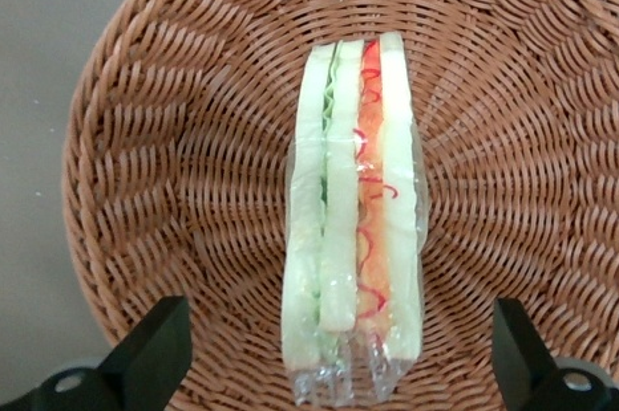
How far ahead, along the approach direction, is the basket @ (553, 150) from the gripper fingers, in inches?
4.7 in

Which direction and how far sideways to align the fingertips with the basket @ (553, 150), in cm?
10.5 cm right

